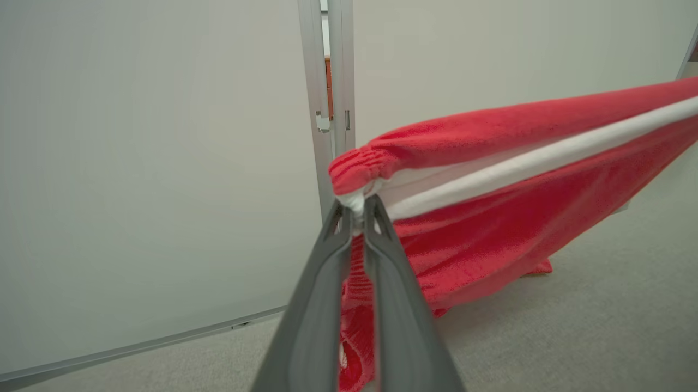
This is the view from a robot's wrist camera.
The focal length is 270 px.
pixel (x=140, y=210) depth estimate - 0.428 meters
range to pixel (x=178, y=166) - 0.418 meters
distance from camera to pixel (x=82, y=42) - 0.329 meters
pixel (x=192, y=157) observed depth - 0.419 meters
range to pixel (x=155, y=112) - 0.382 meters
